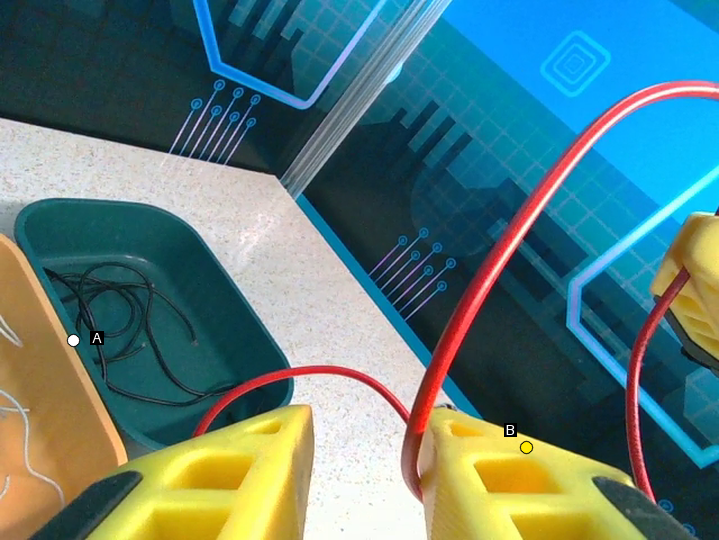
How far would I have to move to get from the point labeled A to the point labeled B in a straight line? ~298 mm.
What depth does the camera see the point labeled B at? ~72 mm.
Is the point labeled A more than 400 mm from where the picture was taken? No.
